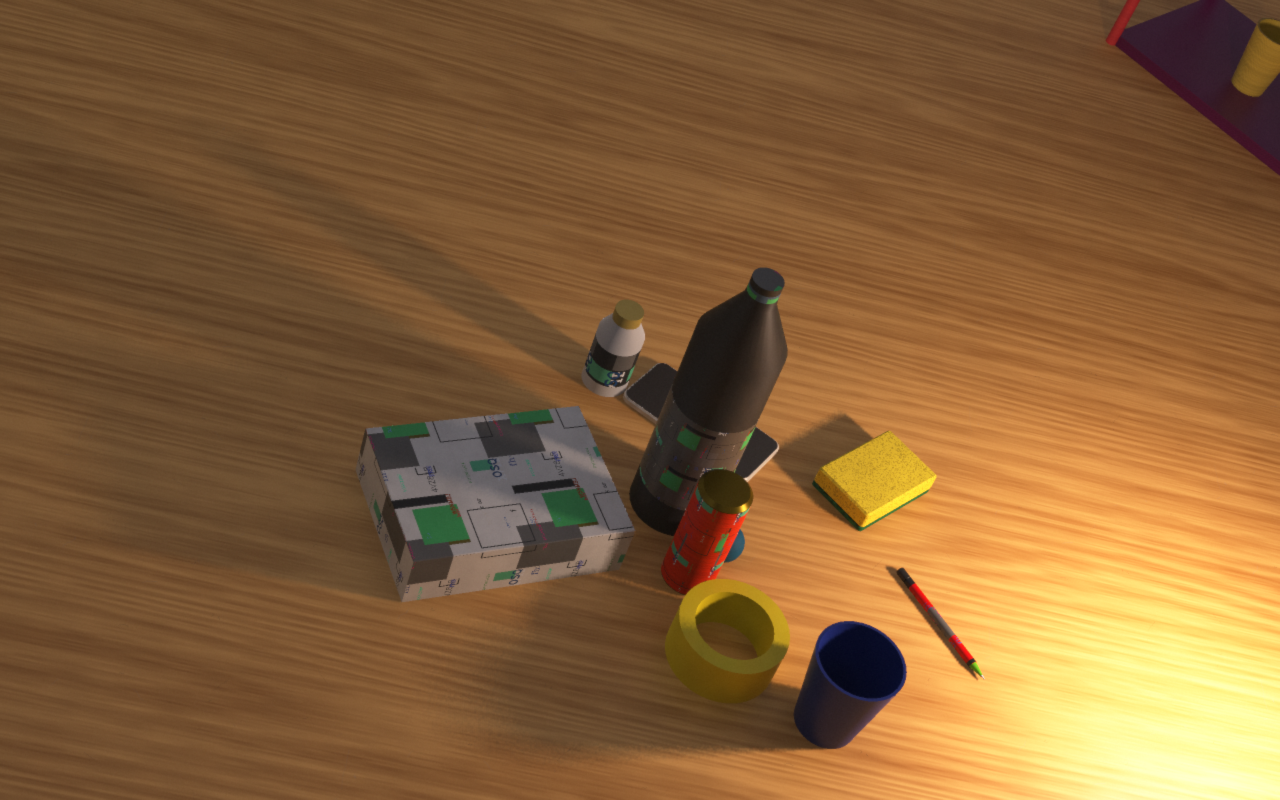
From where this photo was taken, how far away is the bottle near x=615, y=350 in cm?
Roughly 187 cm.
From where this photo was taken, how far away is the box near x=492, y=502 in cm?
Roughly 170 cm.
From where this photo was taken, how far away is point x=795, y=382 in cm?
Roughly 201 cm.
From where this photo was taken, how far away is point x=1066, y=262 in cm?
Roughly 229 cm.
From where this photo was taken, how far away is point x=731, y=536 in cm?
Roughly 170 cm.
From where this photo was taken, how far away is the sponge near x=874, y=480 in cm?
Roughly 190 cm.
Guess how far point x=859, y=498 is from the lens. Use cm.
Approximately 187 cm.
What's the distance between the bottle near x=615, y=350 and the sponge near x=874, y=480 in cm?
Estimated: 30 cm.
